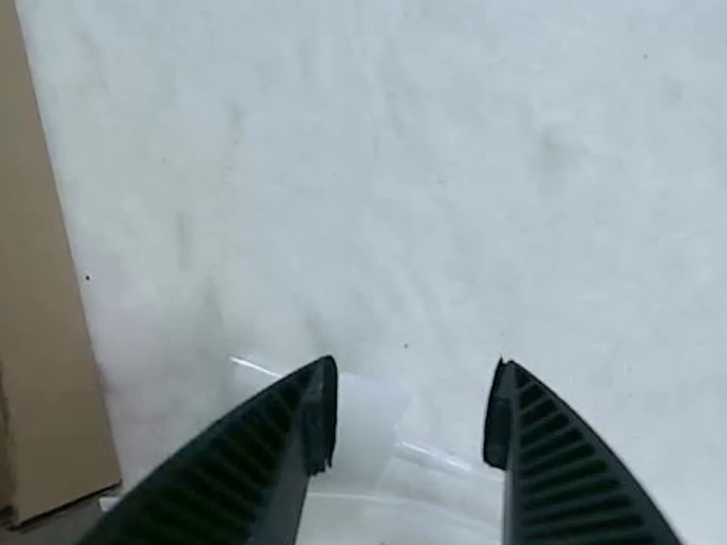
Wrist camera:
Query: How far back from the lens is pixel column 571, row 208, in centimeters? Tell me briefly.
Result: The depth is 18.3 cm.
Query: Estimate the true distance between pixel column 571, row 208 and pixel column 507, row 147. I need it in centimeters. Tell me briefly.
Result: Close to 2.3 cm.
Query: Distance, pixel column 707, row 367 to pixel column 325, row 339, in centimeters? Tell me briefly.
Result: roughly 9.7 cm
Query: how far pixel column 102, row 324 from pixel column 487, row 183
I need it in centimeters. Tell me briefly.
Result: I get 10.7 cm.
Query: Depth of pixel column 325, row 339 from the viewer, in centimeters? Tell me briefly.
Result: About 18.0 cm from the camera.
Query: Distance from camera to pixel column 487, row 183: does it exceed 9.4 cm? True or false?
Result: True
Query: How far does the camera sit from pixel column 707, row 367, in centimeters? Tell me briefly.
Result: That's 17.4 cm.
Query: How far away from the viewer does pixel column 507, row 147 sit, in centimeters? Tell me briefly.
Result: Roughly 18.7 cm from the viewpoint.
